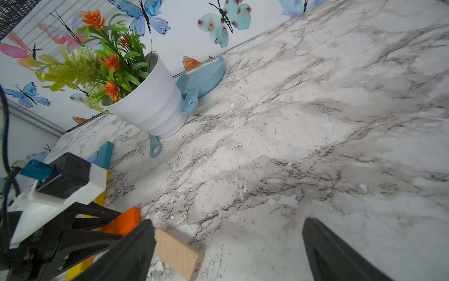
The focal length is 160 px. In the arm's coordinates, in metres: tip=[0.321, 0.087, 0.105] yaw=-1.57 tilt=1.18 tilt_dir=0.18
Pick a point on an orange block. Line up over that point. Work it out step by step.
Orange block: at (120, 226)
Spot straight below the gripper: (263, 249)
Offset right in the image ≈ -0.202 m
Offset up in the image ≈ 0.031 m
Image right, in the arm's axes = (cos(yaw), sin(yaw)) = (cos(-1.57), sin(-1.57)) = (0.001, -1.000)
Image up, in the arm's axes = (-sin(yaw), cos(yaw)) = (1.000, 0.001)
Move = offset right × image right + offset up × image up = -0.202 × (0.001, -1.000) + 0.031 × (1.000, 0.001) = (0.031, 0.202) m
New position = tip + move = (0.321, 0.087) + (0.031, 0.202) = (0.352, 0.289) m
Distance to move = √(0.031² + 0.202²) = 0.204 m
Lined up to begin with (within 0.02 m)? 0.204 ≥ 0.02, so no
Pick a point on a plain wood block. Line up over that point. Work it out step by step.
Plain wood block: at (176, 254)
Spot straight below the gripper: (263, 249)
Offset right in the image ≈ -0.102 m
Offset up in the image ≈ -0.002 m
Image right, in the arm's axes = (cos(yaw), sin(yaw)) = (cos(-1.57), sin(-1.57)) = (0.001, -1.000)
Image up, in the arm's axes = (-sin(yaw), cos(yaw)) = (1.000, 0.001)
Move = offset right × image right + offset up × image up = -0.102 × (0.001, -1.000) + (-0.002) × (1.000, 0.001) = (-0.002, 0.102) m
New position = tip + move = (0.321, 0.087) + (-0.002, 0.102) = (0.319, 0.189) m
Distance to move = √((-0.002)² + 0.102²) = 0.102 m
Lined up to begin with (within 0.02 m)? 0.102 ≥ 0.02, so no
